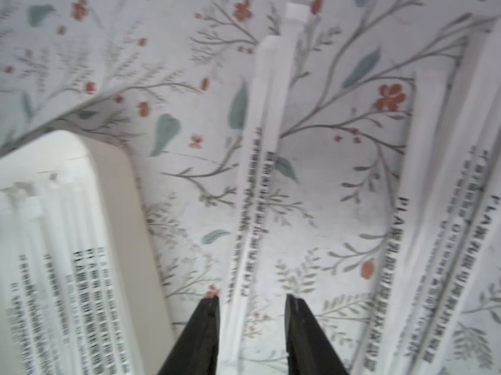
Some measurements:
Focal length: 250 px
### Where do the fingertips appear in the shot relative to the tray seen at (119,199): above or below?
below

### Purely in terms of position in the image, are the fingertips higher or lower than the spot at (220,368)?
higher

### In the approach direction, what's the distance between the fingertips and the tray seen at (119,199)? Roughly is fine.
8 cm

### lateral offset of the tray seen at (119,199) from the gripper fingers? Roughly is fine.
left 9 cm

